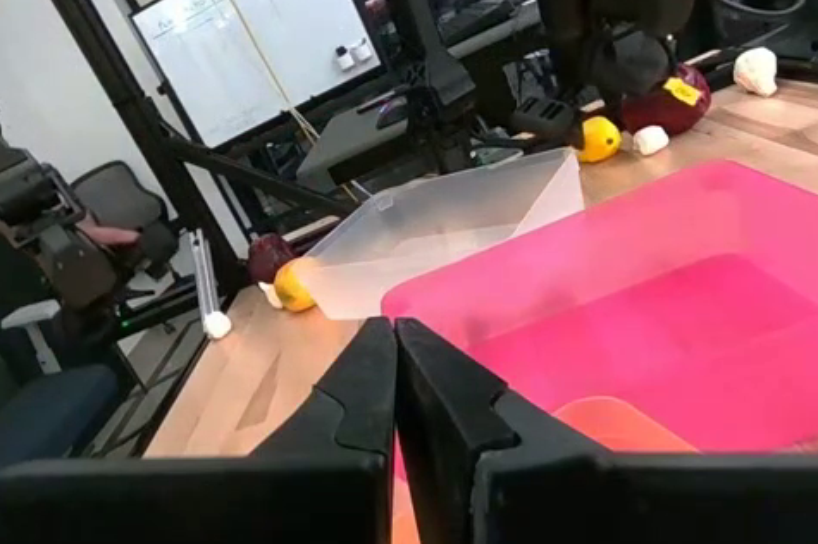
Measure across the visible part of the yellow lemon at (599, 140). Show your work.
Actual size ≈ 4.8 cm
Edge pixels: (599, 117), (599, 160)
Size in pixels = 160 − 117 = 43 px
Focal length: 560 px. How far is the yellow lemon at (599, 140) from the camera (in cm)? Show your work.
Depth = focal length × actual size / size in pixels = 560 × 4.8 / 43 = 62.5 cm
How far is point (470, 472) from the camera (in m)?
0.060
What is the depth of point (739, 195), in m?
0.360
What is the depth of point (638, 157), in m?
0.609
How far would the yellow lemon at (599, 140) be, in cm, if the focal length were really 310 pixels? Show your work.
Depth = focal length × actual size / size in pixels = 310 × 4.8 / 43 = 34.6 cm
